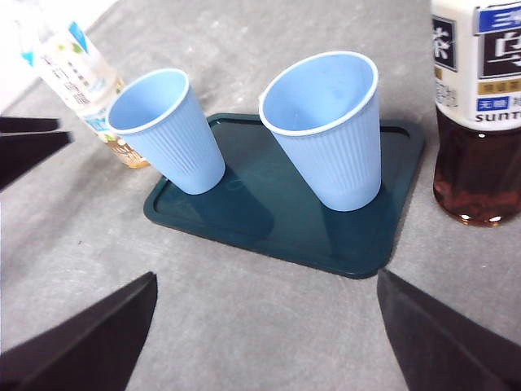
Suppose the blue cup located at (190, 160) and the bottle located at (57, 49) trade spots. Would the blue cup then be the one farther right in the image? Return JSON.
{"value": "no"}

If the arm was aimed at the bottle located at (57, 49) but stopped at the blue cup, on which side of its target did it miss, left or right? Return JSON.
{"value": "right"}

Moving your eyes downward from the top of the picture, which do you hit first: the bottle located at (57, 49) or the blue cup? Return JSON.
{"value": "the bottle"}

